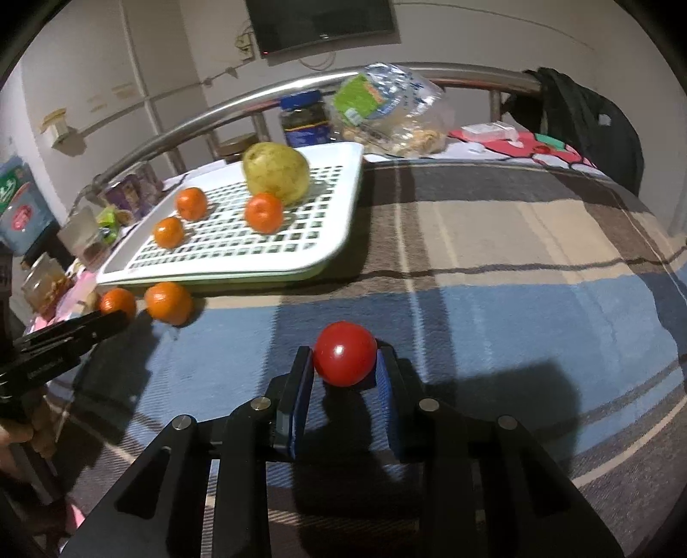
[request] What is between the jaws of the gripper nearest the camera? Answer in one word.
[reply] Tomato
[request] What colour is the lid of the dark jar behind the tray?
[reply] The jar's lid is blue.
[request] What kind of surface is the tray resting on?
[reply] A table with a striped cloth
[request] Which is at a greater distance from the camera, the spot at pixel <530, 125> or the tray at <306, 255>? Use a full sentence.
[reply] Of the spot at pixel <530, 125> and the tray at <306, 255>, the camera is farther from the spot at pixel <530, 125>.
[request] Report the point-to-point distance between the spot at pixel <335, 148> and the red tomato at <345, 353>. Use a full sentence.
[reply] Between the spot at pixel <335, 148> and the red tomato at <345, 353>, the distance is 0.304 m.
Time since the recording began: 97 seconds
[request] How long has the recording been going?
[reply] 97 seconds
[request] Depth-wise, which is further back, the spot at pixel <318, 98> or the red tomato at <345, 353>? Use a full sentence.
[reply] Comparing the spot at pixel <318, 98> with the red tomato at <345, 353>, the object at greater depth is the spot at pixel <318, 98>.
